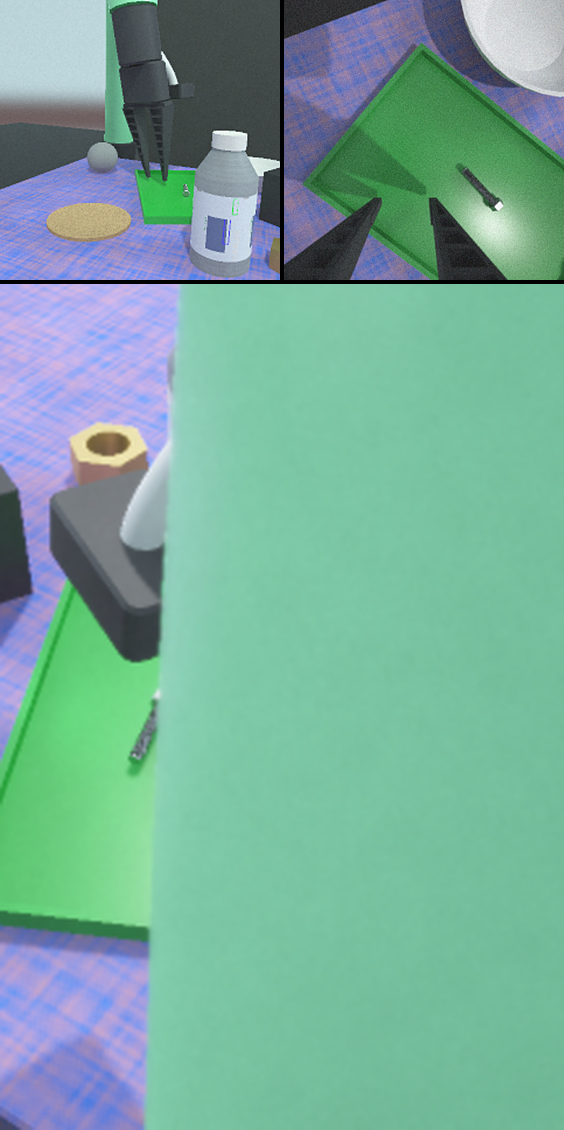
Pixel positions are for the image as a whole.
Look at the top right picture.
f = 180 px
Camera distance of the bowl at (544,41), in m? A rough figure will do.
roughly 0.15 m
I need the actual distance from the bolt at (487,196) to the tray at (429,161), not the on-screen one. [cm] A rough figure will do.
roughly 5 cm
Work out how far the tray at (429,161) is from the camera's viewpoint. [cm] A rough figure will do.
roughly 14 cm
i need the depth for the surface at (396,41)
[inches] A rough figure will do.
roughly 6 in
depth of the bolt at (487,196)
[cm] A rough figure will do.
roughly 13 cm
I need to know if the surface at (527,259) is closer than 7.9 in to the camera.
yes
